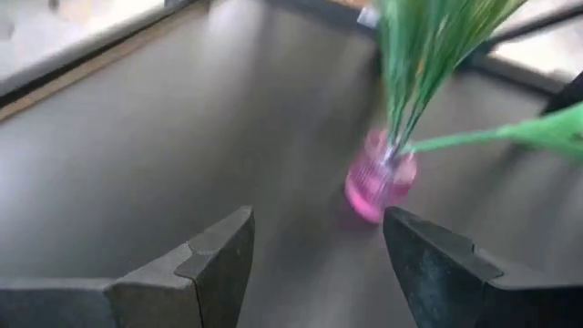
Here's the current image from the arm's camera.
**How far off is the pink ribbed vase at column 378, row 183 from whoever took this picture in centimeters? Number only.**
27.3

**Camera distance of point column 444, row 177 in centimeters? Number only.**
36.9

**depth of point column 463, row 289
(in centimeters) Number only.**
6.3

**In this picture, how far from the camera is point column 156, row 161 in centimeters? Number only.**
31.2

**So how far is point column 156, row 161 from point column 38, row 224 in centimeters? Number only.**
11.0

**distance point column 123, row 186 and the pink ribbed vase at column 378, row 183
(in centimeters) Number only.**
24.5

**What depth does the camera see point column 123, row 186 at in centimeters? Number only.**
28.7

